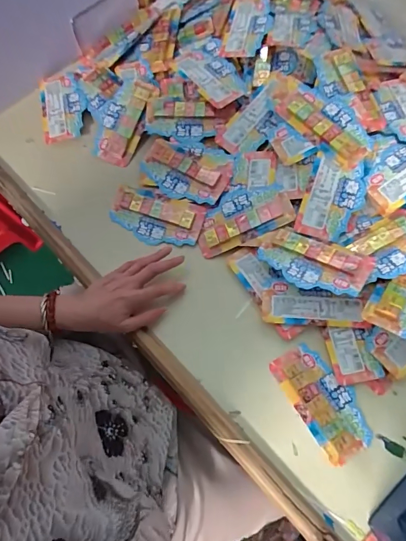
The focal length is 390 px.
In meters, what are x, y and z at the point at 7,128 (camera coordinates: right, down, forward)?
(-0.343, -0.249, 0.682)

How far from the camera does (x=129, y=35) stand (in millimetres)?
708

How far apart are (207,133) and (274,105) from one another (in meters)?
0.11

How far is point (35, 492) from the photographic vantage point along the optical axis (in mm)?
245

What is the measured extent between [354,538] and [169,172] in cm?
54.5

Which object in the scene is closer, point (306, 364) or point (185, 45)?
point (306, 364)

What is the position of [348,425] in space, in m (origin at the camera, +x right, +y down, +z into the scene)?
(0.184, 0.197, 0.493)

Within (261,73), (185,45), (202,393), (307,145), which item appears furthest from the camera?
(185,45)

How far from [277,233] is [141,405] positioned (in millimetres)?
303

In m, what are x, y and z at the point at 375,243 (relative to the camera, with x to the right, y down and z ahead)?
(0.231, -0.036, 0.522)

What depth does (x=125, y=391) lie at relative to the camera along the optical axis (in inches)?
20.39

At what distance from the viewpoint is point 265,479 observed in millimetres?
466

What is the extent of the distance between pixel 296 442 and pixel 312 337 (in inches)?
5.39

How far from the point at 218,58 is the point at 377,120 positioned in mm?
283

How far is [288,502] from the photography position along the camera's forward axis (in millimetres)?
455

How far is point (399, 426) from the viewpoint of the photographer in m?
0.49

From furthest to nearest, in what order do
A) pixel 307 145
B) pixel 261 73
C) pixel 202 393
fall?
pixel 261 73
pixel 307 145
pixel 202 393

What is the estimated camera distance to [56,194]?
63.4 centimetres

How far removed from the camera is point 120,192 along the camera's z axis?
613 millimetres

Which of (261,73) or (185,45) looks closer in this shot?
(261,73)

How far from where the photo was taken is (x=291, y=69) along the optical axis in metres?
0.65

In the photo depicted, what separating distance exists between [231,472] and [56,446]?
343 millimetres

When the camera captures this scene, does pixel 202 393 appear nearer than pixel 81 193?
Yes
